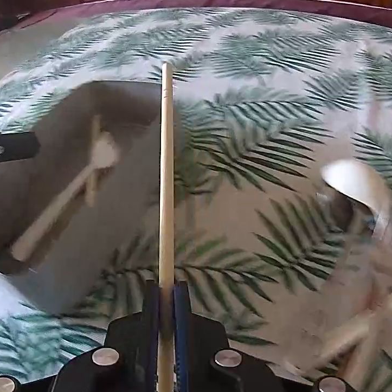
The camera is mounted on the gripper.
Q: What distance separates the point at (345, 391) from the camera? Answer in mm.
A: approx. 64 mm
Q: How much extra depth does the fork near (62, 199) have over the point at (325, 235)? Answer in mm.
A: approx. 38 mm
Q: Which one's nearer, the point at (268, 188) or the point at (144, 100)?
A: the point at (268, 188)
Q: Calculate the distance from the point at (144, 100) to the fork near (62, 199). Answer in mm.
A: approx. 121 mm
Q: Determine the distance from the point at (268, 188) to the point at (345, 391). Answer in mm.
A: approx. 204 mm
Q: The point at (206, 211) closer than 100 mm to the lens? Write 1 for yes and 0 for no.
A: 0
